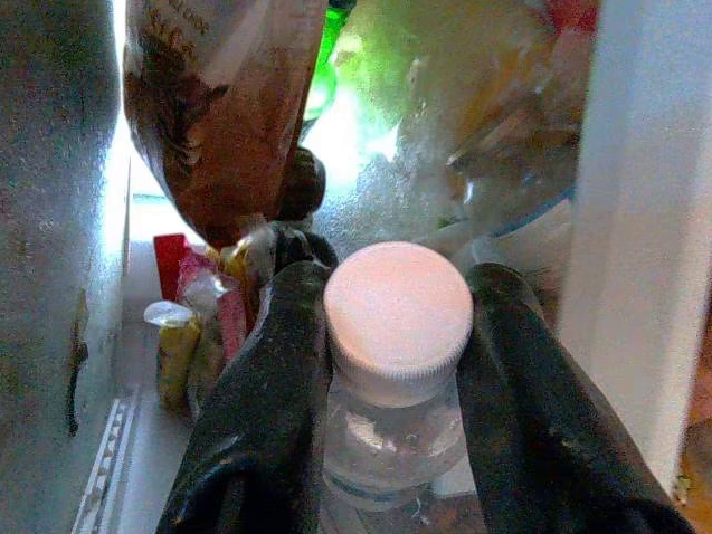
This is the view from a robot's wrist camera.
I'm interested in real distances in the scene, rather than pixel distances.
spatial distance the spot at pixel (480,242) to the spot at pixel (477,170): 0.04 metres.
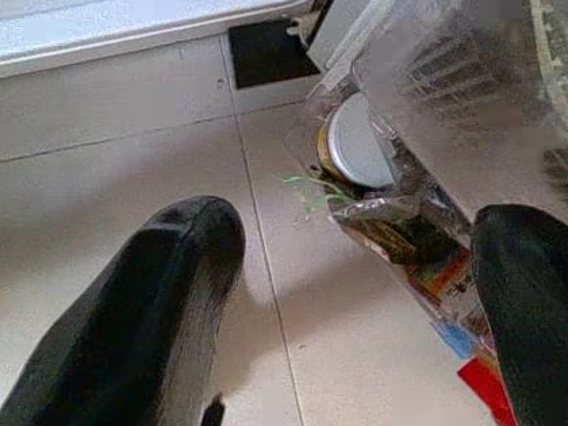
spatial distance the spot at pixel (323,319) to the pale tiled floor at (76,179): 0.33 metres.
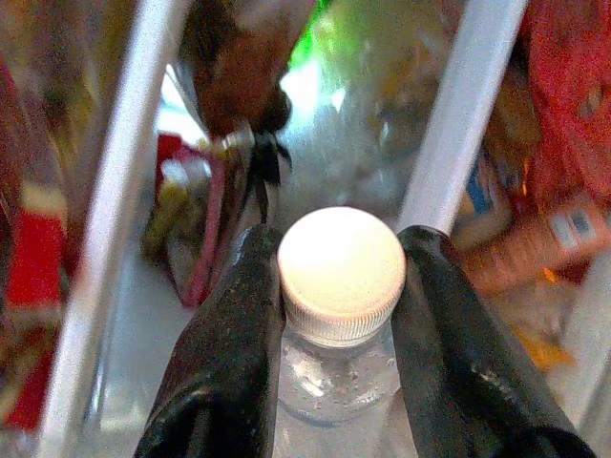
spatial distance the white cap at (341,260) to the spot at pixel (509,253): 0.32 metres.
